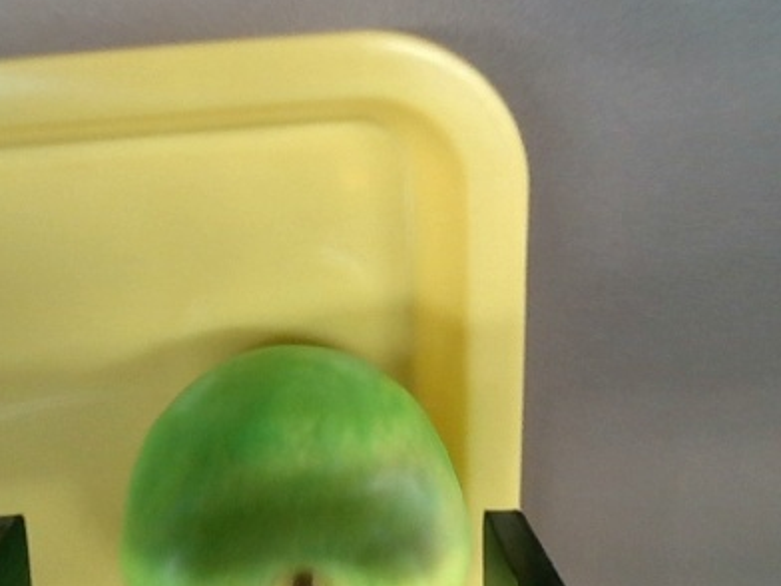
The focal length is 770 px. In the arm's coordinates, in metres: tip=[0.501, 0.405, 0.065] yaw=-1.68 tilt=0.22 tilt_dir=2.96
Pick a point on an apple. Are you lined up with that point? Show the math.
Apple: at (297, 549)
Going straight down, the gripper lands at: (256, 527)
Offset right in the picture ≈ 0.008 m
Offset up in the picture ≈ -0.001 m
Picture right, in the arm's axes = (cos(yaw), sin(yaw)) = (cos(-1.68), sin(-1.68)) = (-0.109, -0.994)
Picture up, in the arm's axes = (-sin(yaw), cos(yaw)) = (0.994, -0.109)
Move = offset right × picture right + offset up × picture up = 0.008 × (-0.109, -0.994) + (-0.001) × (0.994, -0.109) = (-0.002, -0.008) m
Target = tip + move = (0.501, 0.405) + (-0.002, -0.008) = (0.499, 0.397) m
Length of the move = √((-0.002)² + (-0.008)²) = 0.008 m
Lined up (within 0.02 m)? 0.008 < 0.02, so yes
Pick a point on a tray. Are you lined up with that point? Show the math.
Tray: at (66, 86)
Going straight down, the gripper lands at: (256, 527)
Offset right in the picture ≈ -0.041 m
Offset up in the picture ≈ 0.088 m
Picture right, in the arm's axes = (cos(yaw), sin(yaw)) = (cos(-1.68), sin(-1.68)) = (-0.109, -0.994)
Picture up, in the arm's axes = (-sin(yaw), cos(yaw)) = (0.994, -0.109)
Move = offset right × picture right + offset up × picture up = -0.041 × (-0.109, -0.994) + 0.088 × (0.994, -0.109) = (0.092, 0.031) m
Target = tip + move = (0.501, 0.405) + (0.092, 0.031) = (0.593, 0.436) m
Length of the move = √(0.092² + 0.031²) = 0.097 m
Lined up (within 0.02 m)? 0.097 ≥ 0.02, so no
